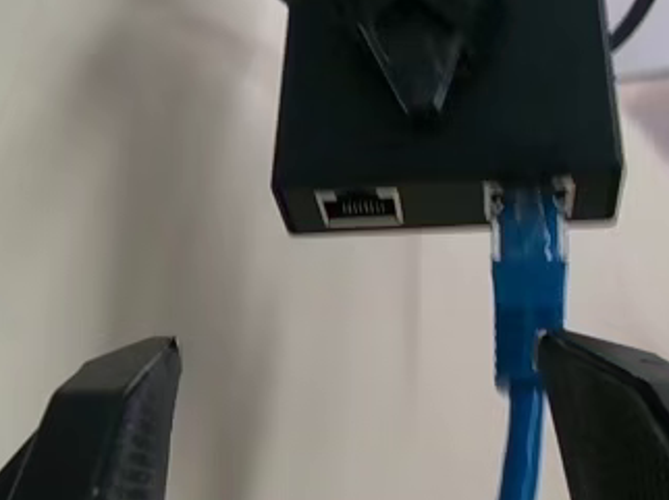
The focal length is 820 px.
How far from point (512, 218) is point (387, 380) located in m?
0.155

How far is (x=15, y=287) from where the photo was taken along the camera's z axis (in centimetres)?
18.4

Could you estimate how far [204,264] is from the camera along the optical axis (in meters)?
0.239

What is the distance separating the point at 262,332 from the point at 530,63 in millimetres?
128

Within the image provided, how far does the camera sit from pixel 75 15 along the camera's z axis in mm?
252

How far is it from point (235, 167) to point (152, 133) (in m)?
0.034

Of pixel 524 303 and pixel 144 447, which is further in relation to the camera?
pixel 524 303

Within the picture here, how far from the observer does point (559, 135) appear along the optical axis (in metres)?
0.136

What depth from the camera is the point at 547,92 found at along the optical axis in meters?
0.139

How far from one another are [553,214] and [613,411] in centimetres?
5.7

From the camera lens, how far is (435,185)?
13.8 cm

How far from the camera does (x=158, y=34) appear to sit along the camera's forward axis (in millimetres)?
280

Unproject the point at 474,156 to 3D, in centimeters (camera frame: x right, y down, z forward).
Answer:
(2.3, -1.5, 13.7)

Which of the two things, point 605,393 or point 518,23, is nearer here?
point 605,393

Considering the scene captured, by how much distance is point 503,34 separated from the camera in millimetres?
145

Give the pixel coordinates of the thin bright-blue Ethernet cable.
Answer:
(516,413)

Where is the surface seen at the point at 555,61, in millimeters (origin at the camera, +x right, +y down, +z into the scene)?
(37, -32, 141)

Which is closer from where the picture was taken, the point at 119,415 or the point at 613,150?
the point at 119,415
